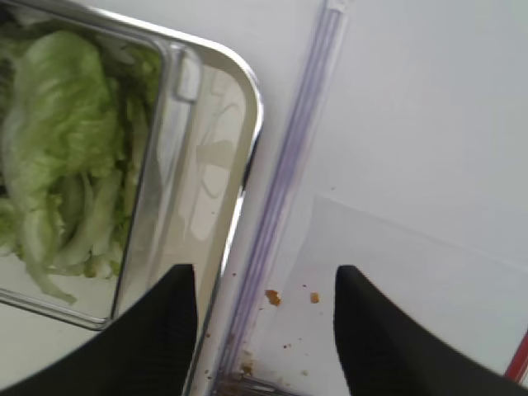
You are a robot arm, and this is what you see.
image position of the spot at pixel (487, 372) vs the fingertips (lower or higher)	lower
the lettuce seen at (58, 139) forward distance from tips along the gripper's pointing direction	0.070 m
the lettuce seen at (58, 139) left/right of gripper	left
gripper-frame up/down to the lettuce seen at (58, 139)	up: 0.029 m
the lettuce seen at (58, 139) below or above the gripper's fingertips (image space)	above
